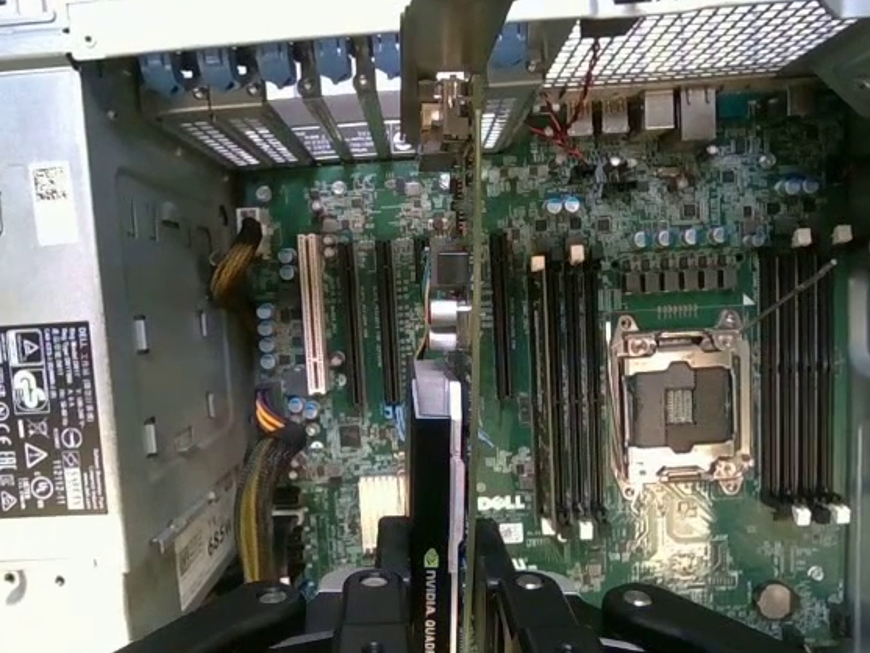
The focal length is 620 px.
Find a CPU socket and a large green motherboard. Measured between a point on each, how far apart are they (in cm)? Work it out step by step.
CPU socket: at (680, 383), depth: about 33.3 cm
Large green motherboard: at (672, 216), depth: about 32.6 cm
Gap in the image plane: about 8.9 cm
Depth gap = 33.3 - 32.6 = 0.7 cm
Distance = sqrt(gap in the image plane^2 + depth gap^2) = sqrt(8.9^2 + 0.7^2) = 8.9 cm
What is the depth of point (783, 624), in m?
0.34
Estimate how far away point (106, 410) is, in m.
0.20
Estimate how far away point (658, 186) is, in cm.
32.5
